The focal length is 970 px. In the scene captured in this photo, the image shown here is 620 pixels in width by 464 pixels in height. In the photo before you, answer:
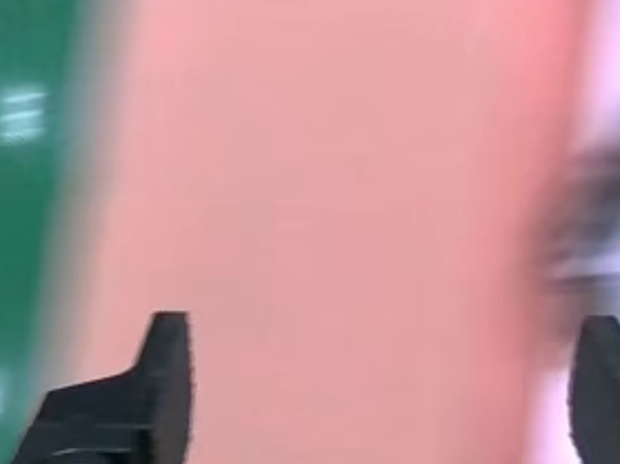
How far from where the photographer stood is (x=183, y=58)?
539mm

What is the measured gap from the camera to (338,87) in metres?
0.45

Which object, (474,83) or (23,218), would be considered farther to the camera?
(23,218)

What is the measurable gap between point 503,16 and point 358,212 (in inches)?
4.05

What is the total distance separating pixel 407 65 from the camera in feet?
1.38

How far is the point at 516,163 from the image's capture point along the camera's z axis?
376mm

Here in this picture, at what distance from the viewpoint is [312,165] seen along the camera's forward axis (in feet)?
1.49

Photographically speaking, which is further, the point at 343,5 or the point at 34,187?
the point at 34,187

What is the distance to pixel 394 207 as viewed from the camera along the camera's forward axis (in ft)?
1.36

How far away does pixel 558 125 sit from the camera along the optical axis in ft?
1.20

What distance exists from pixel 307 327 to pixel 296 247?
0.04m

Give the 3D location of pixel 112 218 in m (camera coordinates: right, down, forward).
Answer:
(-0.114, -0.007, 0.567)

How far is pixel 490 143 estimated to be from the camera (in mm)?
386

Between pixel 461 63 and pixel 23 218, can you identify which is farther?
pixel 23 218

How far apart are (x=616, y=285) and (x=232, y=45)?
25.5 centimetres

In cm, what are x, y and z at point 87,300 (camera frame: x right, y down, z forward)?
(-13.1, 4.1, 57.3)

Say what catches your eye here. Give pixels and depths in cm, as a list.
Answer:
- box [318, 216]: 44.7 cm

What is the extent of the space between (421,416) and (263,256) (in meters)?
0.12
